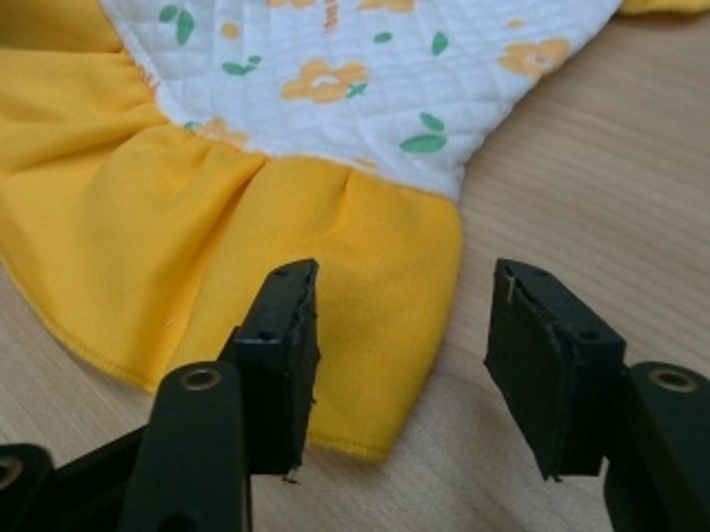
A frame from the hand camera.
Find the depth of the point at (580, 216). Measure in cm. Somewhere near 15 cm.
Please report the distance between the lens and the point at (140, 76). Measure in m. Roughly 0.18 m.
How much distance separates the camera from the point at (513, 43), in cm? Estimated at 17 cm.
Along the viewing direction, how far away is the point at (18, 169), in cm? About 16 cm from the camera.
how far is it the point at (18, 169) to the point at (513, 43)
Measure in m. I get 0.18 m.
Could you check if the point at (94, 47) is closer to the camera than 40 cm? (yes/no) yes
